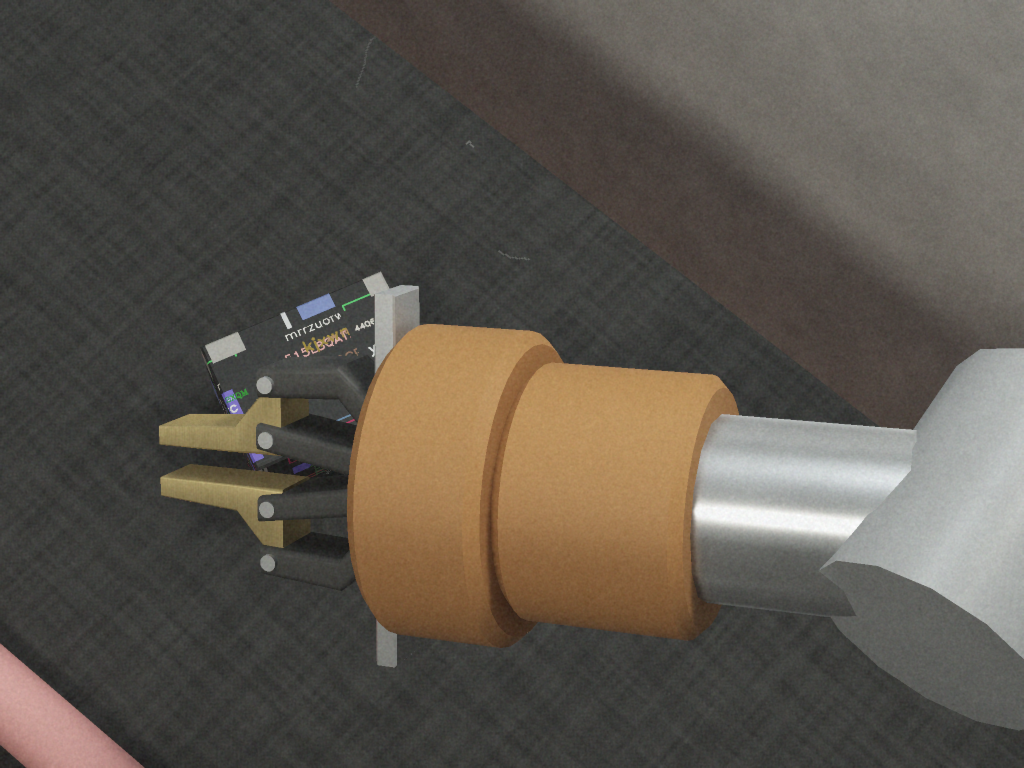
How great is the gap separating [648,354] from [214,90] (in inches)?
8.25

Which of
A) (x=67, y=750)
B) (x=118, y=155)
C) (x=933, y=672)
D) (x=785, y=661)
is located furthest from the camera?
(x=118, y=155)

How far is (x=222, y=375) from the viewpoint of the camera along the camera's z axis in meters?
0.657

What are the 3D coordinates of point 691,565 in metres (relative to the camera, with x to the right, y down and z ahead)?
(0.044, 0.044, 0.451)

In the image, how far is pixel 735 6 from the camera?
1038 mm

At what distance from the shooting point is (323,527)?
2.219 feet

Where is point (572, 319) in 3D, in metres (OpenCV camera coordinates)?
(0.023, -0.025, 0.713)

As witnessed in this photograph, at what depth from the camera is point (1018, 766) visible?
0.640 m

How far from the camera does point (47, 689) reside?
2.068 ft

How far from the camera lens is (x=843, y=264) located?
1154mm

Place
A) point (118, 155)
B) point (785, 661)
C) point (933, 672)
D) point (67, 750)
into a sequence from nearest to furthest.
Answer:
point (933, 672)
point (67, 750)
point (785, 661)
point (118, 155)

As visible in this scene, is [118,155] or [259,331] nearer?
[259,331]

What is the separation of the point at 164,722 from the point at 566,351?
0.201m

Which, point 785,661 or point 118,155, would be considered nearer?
point 785,661

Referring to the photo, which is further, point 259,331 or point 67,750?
point 259,331

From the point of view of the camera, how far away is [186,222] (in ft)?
2.396

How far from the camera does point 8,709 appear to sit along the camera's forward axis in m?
0.621

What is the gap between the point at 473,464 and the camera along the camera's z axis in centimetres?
45.0

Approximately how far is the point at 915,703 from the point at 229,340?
273mm

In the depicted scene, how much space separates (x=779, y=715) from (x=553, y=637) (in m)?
0.083

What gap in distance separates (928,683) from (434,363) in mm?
144

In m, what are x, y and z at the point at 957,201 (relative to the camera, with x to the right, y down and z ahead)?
(0.244, -0.100, 1.019)

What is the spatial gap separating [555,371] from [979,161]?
0.570 m
